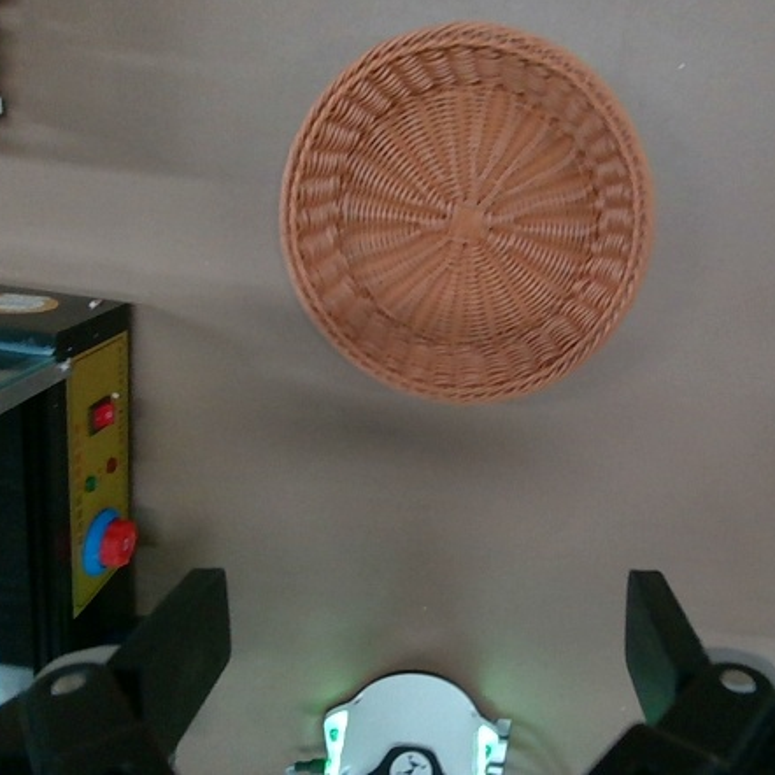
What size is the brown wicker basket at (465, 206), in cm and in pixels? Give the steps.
Real span ≈ 29.1 cm
Edges: (336, 344), (600, 80)
Span in pixels = √((600 − 336)² + (344 − 80)²) = 373 px
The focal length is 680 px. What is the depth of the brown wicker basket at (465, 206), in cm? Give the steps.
Depth = focal length × real span / span in pixels = 680 × 29.1 / 373 = 53.1 cm
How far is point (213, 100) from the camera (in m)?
0.557
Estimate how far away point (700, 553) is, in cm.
68.7
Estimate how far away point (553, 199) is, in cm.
57.1
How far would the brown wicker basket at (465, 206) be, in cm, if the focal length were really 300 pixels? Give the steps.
Depth = focal length × real span / span in pixels = 300 × 29.1 / 373 = 23.4 cm
